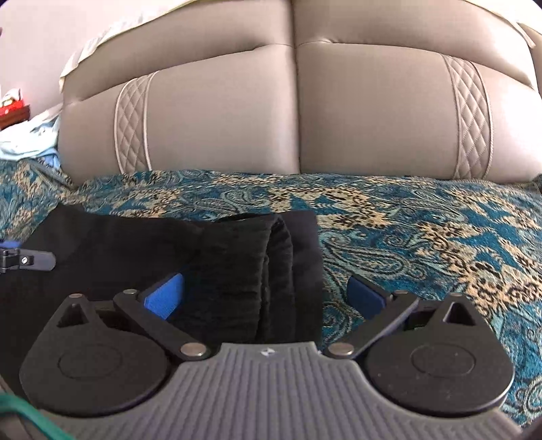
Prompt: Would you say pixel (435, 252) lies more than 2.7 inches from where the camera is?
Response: yep

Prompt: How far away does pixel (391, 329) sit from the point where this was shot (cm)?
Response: 6.5 centimeters

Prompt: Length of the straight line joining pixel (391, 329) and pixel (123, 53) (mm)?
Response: 686 millimeters

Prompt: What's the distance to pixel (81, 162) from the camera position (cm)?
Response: 50.1 centimeters

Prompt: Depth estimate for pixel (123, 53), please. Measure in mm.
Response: 441 millimeters

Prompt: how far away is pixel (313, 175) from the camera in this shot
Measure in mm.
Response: 386 millimeters

